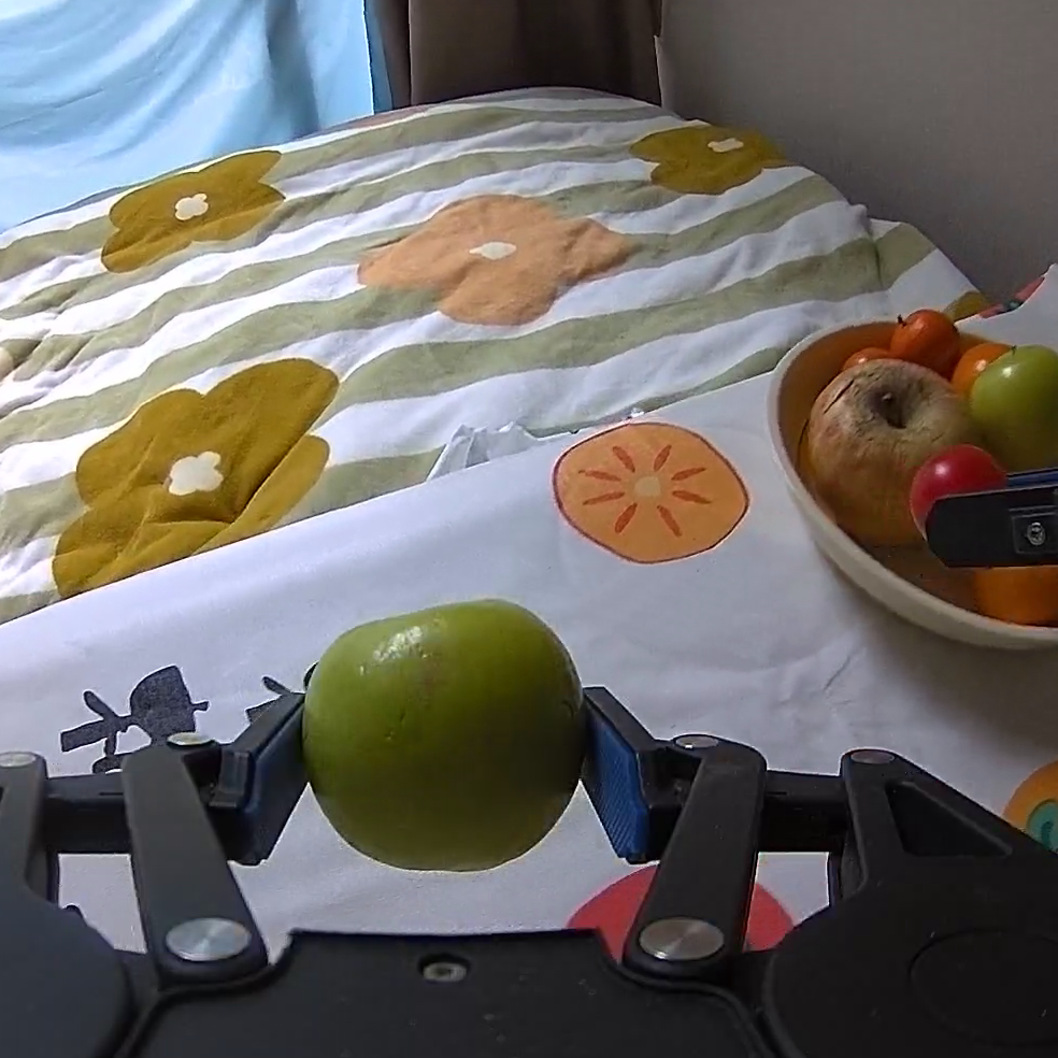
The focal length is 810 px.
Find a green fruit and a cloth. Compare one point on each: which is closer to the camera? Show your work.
Green fruit: pixel (443, 721), depth ≈ 12.1 cm
Cloth: pixel (149, 13), depth ≈ 117.2 cm
Comparison: 12.1 < 117.2
Closer to the camera: green fruit
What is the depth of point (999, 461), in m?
0.262
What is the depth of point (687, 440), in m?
0.365
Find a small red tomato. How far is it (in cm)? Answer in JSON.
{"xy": [956, 469], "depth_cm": 18.2}
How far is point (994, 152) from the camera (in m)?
0.780
